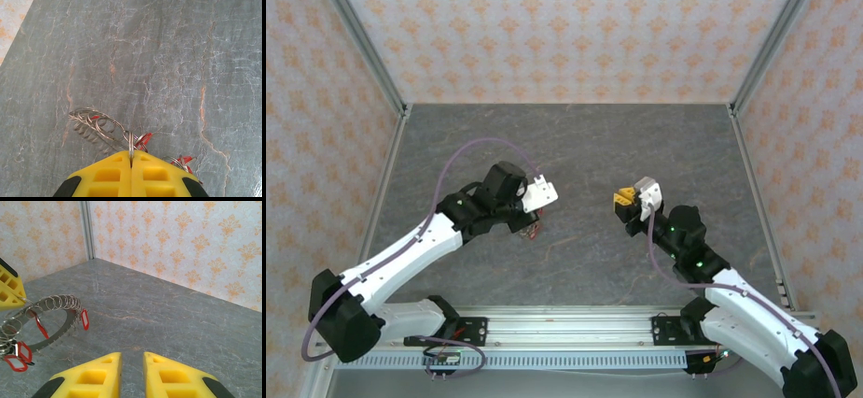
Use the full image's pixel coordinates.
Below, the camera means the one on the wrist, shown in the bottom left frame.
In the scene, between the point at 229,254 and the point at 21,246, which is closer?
the point at 229,254

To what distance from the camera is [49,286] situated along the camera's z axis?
62.2 centimetres

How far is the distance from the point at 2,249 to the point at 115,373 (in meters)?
0.76

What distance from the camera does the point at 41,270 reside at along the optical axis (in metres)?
0.75

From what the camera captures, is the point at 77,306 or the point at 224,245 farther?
the point at 224,245

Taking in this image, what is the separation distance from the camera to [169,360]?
7.9 centimetres

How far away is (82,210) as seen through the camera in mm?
794

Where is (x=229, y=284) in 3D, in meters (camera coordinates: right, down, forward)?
(0.324, -0.051, 0.531)

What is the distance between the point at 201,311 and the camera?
19.26 inches

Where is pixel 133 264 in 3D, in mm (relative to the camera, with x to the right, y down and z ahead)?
(10, -164, 764)

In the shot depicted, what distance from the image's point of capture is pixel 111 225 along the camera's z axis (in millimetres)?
754

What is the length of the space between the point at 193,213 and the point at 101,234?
1.529 feet

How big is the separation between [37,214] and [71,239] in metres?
0.18

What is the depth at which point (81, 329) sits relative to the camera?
1.418 ft

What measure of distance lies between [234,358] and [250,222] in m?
0.36

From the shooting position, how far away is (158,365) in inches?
2.86

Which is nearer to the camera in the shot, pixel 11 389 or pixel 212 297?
pixel 11 389

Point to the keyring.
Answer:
(55, 339)
